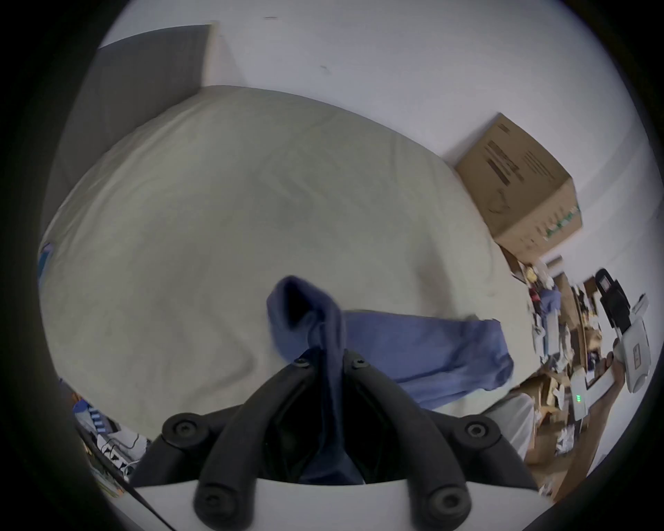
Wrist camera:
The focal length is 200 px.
Camera distance of point (248, 283)?
Answer:
25.6 cm
camera-to-point (290, 98) minus camera-to-point (464, 287)?
Answer:
21.9 cm
Based on this photo, what's the distance between point (272, 280) and point (194, 351)?
Answer:
14.7 cm
